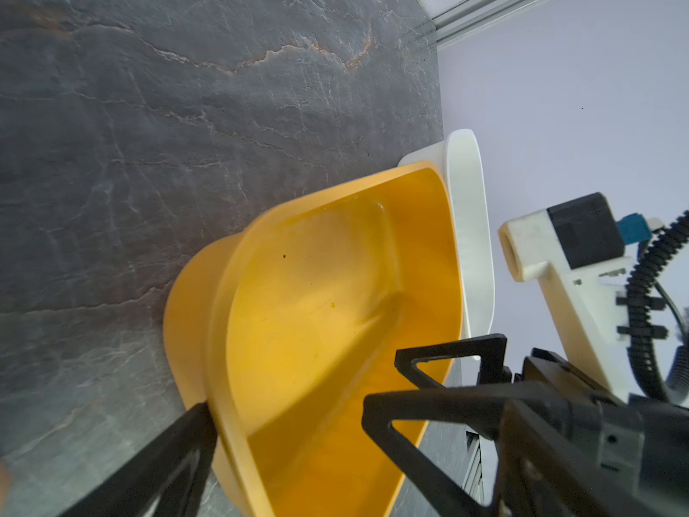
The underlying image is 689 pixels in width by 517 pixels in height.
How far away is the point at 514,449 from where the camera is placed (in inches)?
3.44

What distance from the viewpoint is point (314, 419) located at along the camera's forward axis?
19.9 centimetres

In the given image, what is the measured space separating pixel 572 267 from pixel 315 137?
0.590ft

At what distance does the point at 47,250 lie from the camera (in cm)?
10.6

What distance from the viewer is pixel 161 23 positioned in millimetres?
138

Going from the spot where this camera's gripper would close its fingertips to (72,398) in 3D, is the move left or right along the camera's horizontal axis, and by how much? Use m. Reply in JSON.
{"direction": "left", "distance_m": 0.103}

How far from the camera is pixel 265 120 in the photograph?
18.5 cm

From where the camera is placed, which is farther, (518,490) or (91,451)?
(91,451)

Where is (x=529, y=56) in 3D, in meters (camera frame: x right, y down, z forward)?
(0.294, -0.301, 0.451)

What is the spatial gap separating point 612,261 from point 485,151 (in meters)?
0.43

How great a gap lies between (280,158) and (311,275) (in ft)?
0.25

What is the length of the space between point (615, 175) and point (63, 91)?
0.59 m

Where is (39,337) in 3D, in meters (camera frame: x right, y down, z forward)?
(-0.106, 0.026, 0.104)

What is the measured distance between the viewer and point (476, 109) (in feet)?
1.64

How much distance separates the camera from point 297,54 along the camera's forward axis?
0.21 m

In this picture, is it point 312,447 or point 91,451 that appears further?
point 312,447

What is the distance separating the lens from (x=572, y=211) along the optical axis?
0.14m

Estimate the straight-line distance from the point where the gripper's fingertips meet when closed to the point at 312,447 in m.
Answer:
0.11

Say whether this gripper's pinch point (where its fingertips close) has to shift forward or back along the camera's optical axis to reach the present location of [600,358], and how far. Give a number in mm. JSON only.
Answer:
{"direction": "forward", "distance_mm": 21}

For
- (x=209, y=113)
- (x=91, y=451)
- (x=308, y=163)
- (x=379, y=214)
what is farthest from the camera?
(x=379, y=214)

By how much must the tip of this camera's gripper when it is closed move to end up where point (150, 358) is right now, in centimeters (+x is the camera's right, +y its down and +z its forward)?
(-8.8, -0.8, 3.4)

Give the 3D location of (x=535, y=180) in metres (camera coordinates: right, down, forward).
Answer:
(0.316, -0.121, 0.471)

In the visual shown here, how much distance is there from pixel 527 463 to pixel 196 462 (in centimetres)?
9.5

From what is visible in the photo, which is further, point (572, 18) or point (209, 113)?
point (572, 18)

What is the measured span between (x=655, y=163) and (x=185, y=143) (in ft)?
1.88

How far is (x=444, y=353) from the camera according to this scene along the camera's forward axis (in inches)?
7.36

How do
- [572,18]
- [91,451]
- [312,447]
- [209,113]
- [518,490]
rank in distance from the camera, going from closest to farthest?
[518,490]
[91,451]
[209,113]
[312,447]
[572,18]
